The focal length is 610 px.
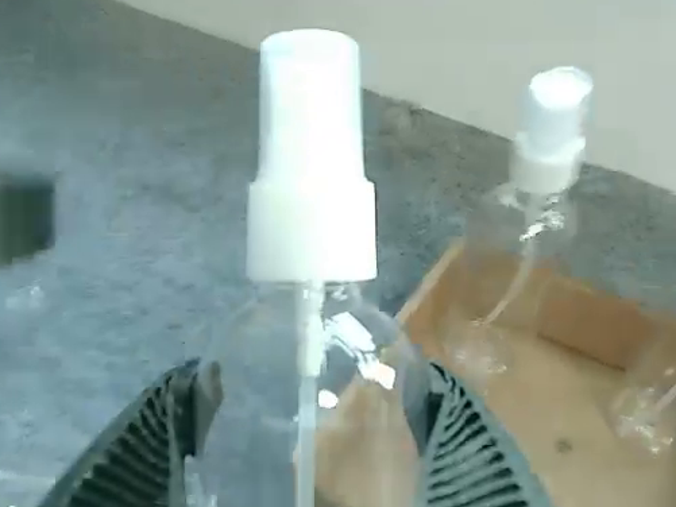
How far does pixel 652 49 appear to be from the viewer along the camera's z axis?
0.38 meters

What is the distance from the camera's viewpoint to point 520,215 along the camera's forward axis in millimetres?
233

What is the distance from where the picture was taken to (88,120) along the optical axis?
44.4 centimetres

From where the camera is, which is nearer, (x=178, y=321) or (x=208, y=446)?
(x=208, y=446)

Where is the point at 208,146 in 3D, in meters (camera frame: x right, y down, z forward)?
(-0.091, -0.075, 0.427)

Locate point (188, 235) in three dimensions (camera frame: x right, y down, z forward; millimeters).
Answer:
(-88, -11, 356)

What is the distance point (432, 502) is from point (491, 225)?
175 mm

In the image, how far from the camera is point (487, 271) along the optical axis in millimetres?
259

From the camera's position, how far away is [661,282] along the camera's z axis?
0.35m

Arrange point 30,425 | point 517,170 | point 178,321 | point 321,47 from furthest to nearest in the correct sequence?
point 178,321, point 30,425, point 517,170, point 321,47

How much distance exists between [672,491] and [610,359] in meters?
0.06

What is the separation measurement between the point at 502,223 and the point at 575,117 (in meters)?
0.05

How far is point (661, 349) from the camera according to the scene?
0.28m

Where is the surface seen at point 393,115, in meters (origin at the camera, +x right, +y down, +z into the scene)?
(0.043, -0.107, 0.472)

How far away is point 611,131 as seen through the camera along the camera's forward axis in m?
0.42

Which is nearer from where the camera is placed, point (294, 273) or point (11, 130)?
point (294, 273)

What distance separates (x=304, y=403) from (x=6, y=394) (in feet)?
0.75

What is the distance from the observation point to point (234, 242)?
0.35 metres

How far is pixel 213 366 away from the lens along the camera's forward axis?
10.8 cm

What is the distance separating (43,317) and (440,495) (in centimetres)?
27.0

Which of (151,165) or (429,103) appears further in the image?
(429,103)

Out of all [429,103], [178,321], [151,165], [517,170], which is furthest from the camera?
[429,103]
